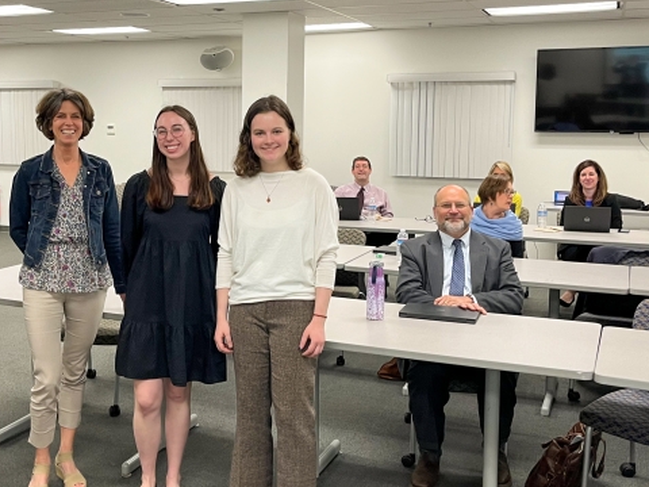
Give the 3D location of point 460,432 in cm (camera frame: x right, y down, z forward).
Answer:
(69, 96, 388)

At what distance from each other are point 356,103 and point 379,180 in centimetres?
97

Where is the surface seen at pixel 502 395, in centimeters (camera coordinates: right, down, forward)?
(75, 64, 320)

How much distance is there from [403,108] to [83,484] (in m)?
6.60

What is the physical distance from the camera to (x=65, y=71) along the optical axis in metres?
10.7

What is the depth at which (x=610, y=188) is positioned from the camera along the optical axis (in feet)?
26.7

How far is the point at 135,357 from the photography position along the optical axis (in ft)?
9.23

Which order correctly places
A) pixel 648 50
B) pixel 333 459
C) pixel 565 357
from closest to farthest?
pixel 565 357
pixel 333 459
pixel 648 50

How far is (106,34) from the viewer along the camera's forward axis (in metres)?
9.55

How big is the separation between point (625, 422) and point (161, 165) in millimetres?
1956

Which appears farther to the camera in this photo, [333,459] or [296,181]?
[333,459]

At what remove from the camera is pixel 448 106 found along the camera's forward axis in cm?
869

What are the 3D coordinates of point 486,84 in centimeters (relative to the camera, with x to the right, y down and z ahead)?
(181, -178, 853)

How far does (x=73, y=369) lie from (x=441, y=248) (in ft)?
5.47

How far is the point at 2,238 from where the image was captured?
1077 cm

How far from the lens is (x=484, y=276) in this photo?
135 inches

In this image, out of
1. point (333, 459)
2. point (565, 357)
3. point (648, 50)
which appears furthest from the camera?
point (648, 50)

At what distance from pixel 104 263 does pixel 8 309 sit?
390 centimetres

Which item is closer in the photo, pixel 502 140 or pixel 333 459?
pixel 333 459

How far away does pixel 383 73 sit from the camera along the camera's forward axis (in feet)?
29.5

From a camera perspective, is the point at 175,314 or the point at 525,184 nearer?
the point at 175,314

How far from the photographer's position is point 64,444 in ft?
10.5

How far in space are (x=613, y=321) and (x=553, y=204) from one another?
3.90 meters
